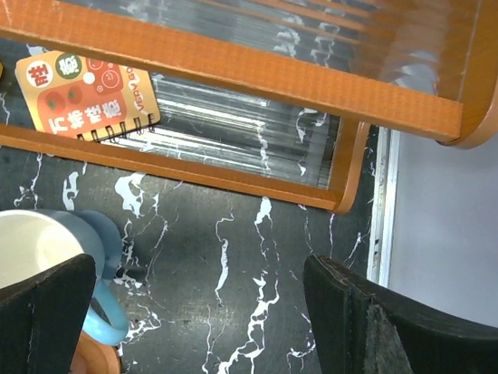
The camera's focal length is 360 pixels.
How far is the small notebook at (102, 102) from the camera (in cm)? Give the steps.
True span ≈ 11.9 cm
Edge pixels: (19, 85), (159, 114)
Apparent span = √((159 − 19)² + (114 − 85)²) = 143 px
Distance from the camera = focal length × true span ÷ apparent span = 360 × 11.9 ÷ 143 = 30.0 cm
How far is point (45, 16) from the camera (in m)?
0.158
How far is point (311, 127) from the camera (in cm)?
33.8
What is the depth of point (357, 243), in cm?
35.3
